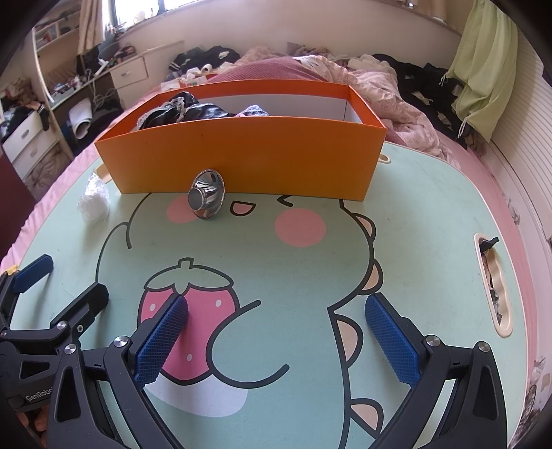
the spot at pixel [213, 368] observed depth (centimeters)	9.8
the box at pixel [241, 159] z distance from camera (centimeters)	15.6
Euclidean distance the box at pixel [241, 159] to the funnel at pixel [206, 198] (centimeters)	4.1
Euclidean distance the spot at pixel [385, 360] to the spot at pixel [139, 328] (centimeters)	13.0
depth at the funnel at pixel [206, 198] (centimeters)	15.1
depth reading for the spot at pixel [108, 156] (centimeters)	15.1
